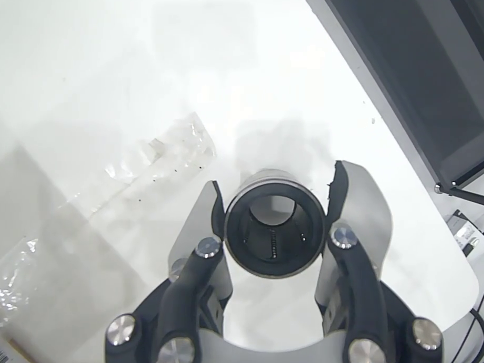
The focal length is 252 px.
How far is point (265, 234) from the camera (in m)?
0.134
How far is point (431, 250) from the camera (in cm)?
21.4
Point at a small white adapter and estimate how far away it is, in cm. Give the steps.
Pixel: (471, 235)
Opposite edges: (448, 218), (482, 254)
Apparent size = sqrt((482 - 448)^2 + (254 - 218)^2) = 50 px
Real size: about 14.9 cm
Distance = focal length * real size / apparent size = 252 * 14.9 / 50 = 75.1 cm
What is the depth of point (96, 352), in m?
0.214
